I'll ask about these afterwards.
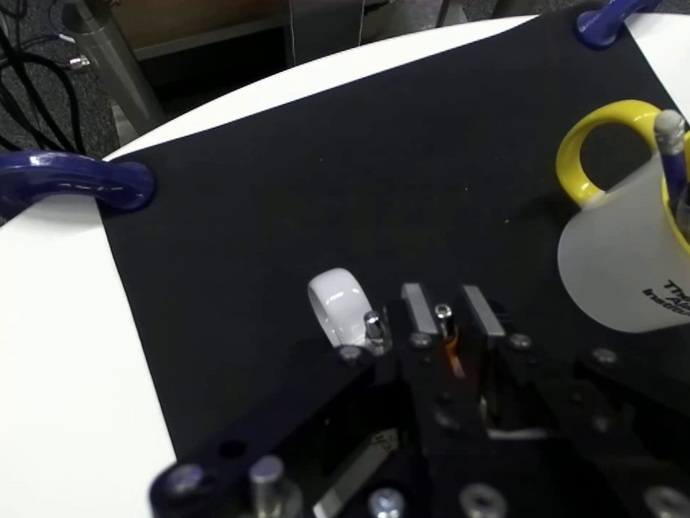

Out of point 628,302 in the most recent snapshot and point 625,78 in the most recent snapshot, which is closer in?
point 628,302 in the most recent snapshot
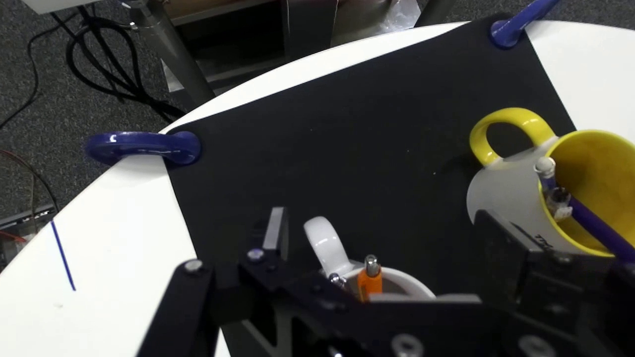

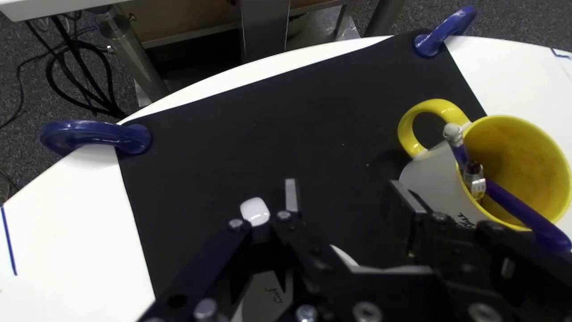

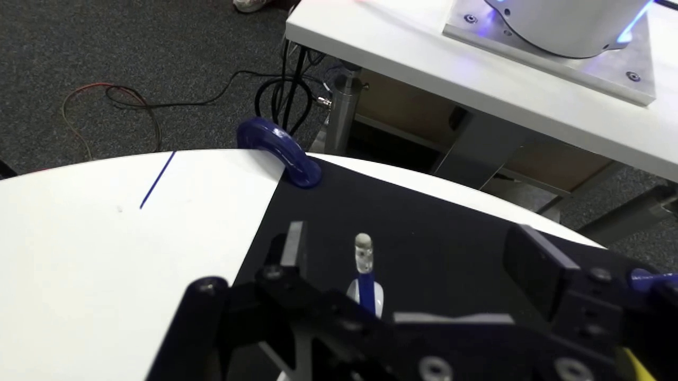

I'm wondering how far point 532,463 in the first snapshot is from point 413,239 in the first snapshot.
roughly 217 mm
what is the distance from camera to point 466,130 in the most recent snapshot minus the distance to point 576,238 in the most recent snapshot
roughly 170 mm
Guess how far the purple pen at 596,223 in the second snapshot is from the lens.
roughly 220 mm
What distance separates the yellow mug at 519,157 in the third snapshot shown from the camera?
roughly 244 mm
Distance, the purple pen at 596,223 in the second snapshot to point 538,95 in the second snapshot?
roughly 158 mm
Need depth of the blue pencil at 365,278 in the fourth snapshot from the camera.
roughly 165 mm
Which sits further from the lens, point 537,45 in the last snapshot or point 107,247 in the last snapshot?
point 537,45 in the last snapshot
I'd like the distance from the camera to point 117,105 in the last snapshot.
roughly 1247 mm
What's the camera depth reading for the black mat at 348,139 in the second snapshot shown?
roughly 314 mm
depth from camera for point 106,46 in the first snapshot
roughly 408 mm
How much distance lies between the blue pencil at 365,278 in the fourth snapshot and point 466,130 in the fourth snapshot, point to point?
roughly 416 mm
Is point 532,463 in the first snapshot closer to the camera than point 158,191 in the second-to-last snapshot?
yes
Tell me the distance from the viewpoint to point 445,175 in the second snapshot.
roughly 312 mm
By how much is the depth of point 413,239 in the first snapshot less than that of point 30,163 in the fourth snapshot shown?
816 mm
